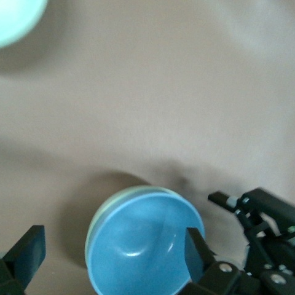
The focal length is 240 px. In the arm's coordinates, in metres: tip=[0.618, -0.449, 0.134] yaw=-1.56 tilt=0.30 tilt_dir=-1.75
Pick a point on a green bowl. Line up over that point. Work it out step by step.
Green bowl: at (93, 229)
Going straight down, the gripper lands at: (90, 186)
Offset right in the image ~ -0.006 m
Offset up in the image ~ -0.027 m
Image right, in the arm's axes = (cos(yaw), sin(yaw)) = (cos(-1.56), sin(-1.56)) = (0.011, -1.000)
Image up, in the arm's axes = (-sin(yaw), cos(yaw)) = (1.000, 0.011)
Move = offset right * image right + offset up * image up = -0.006 * (0.011, -1.000) + (-0.027) * (1.000, 0.011) = (-0.027, 0.006) m
Target = tip + move = (0.618, -0.449) + (-0.027, 0.006) = (0.591, -0.443) m
Distance to move = sqrt((-0.027)**2 + 0.006**2) = 0.028 m
Lined up before moving (within 0.02 m)? 0.028 >= 0.02, so no
